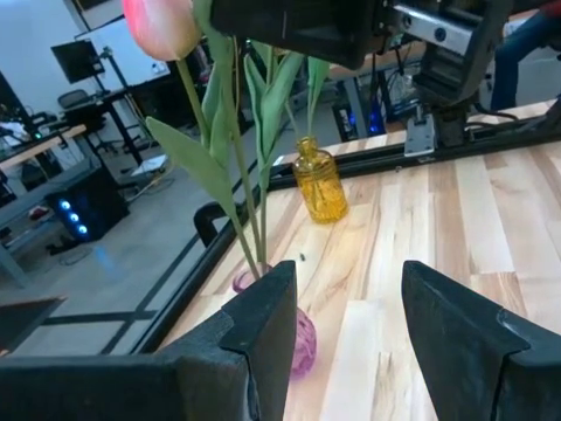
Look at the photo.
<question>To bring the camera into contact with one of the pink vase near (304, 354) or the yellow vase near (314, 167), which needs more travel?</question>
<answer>The yellow vase</answer>
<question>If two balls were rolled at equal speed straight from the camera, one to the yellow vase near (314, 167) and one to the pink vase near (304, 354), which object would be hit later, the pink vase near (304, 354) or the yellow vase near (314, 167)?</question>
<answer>The yellow vase</answer>
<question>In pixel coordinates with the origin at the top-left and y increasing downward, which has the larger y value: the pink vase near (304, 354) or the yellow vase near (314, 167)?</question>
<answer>The pink vase</answer>
